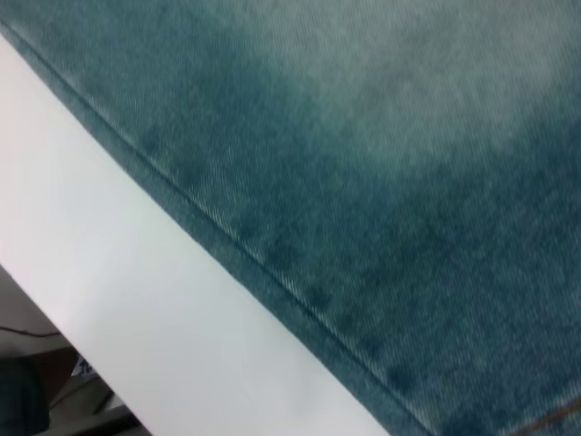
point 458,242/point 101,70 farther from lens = point 101,70
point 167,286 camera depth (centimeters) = 25
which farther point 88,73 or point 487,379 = point 88,73
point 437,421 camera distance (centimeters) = 21
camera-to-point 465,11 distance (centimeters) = 20
